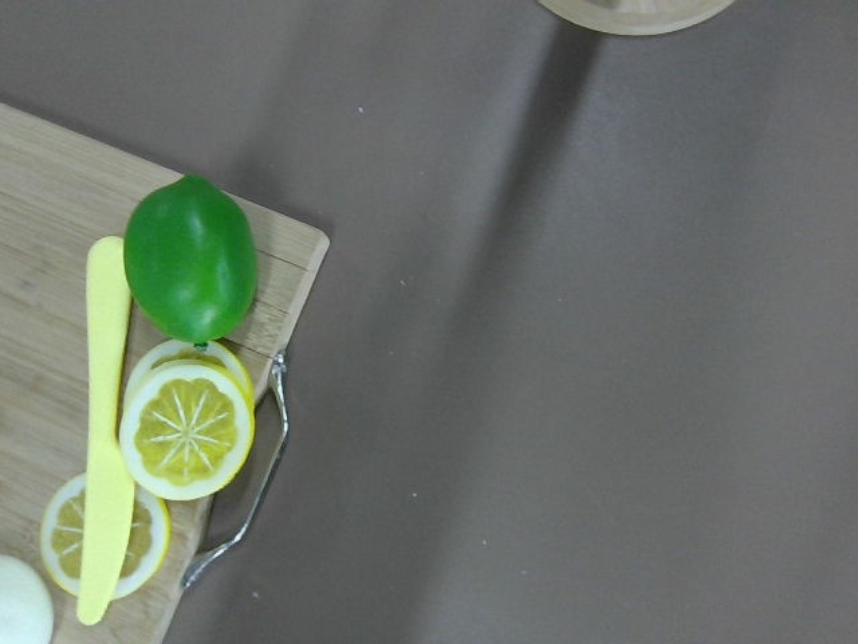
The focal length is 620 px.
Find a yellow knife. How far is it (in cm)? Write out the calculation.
Location: (109, 509)
Edges: (103, 614), (114, 237)
Span in the image = sqrt((114 - 103)**2 + (614 - 237)**2) = 377 px
True span ~ 17.1 cm
Distance from the camera = focal length * true span / span in the image = 620 * 17.1 / 377 = 28.1 cm
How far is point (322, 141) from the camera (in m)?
0.318
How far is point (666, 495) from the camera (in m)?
0.294
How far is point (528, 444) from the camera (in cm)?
29.9
